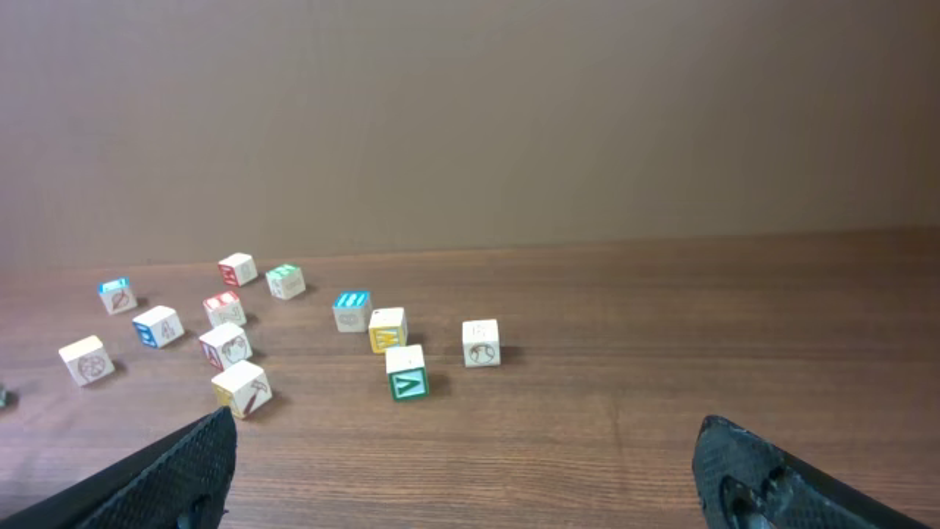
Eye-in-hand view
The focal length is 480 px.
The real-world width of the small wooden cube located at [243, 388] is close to 41 mm.
